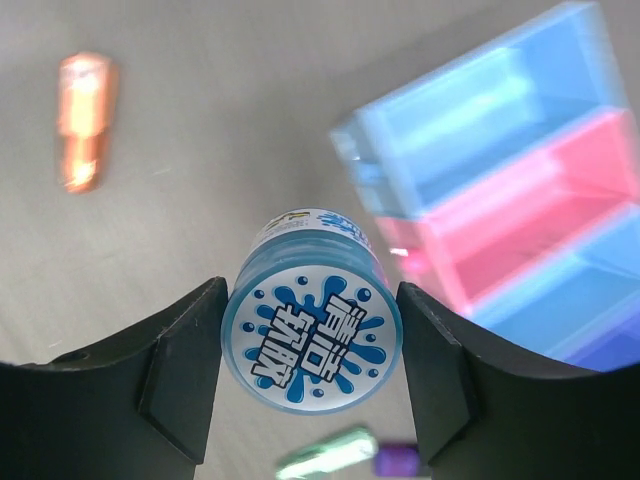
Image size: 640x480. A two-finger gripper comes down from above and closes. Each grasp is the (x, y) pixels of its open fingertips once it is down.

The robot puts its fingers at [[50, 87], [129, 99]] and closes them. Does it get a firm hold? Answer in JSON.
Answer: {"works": true}

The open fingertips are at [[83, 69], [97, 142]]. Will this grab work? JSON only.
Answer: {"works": false, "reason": "too_narrow"}

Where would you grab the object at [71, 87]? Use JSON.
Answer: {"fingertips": [[47, 90], [132, 122]]}

